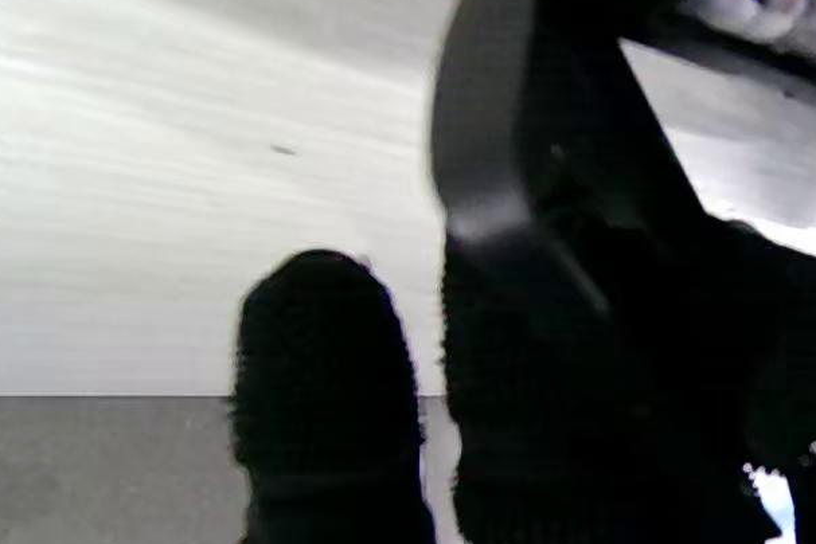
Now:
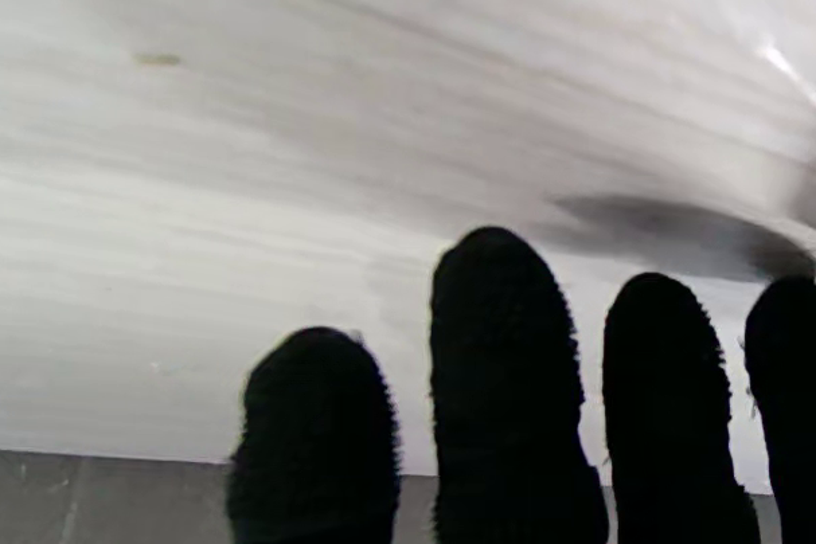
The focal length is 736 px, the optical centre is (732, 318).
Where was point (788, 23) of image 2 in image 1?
out of view
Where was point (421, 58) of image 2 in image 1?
out of view
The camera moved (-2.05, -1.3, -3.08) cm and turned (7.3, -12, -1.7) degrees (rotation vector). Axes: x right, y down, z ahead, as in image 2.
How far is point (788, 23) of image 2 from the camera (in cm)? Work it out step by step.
Same point in image 1: out of view, so can't triangulate
Depth by eye: about 6.7 cm
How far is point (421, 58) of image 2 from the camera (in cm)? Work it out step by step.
Same point in image 1: out of view, so can't triangulate
Depth by eye: about 7.0 cm
